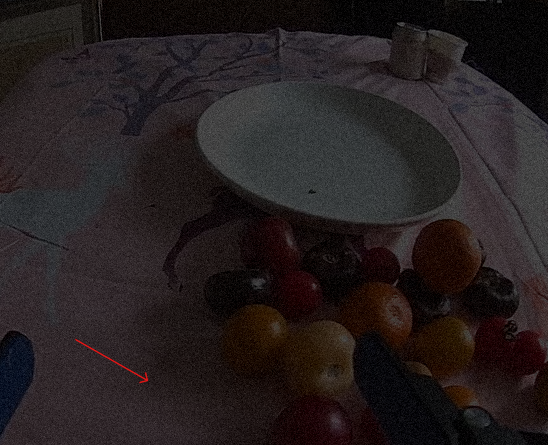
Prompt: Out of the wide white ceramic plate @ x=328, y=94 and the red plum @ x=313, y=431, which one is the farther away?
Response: The wide white ceramic plate.

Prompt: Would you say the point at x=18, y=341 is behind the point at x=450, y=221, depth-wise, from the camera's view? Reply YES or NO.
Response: NO.

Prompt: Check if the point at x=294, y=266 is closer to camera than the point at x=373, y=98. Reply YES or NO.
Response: YES.

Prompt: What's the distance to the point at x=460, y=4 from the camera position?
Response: 46.3 inches.

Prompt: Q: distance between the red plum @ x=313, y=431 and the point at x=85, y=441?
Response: 4.6 inches.

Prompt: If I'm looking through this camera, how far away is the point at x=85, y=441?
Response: 6.4 inches.

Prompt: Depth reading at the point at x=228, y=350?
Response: 7.9 inches.

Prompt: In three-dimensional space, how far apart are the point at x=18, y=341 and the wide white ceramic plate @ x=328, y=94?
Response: 17.3 inches.

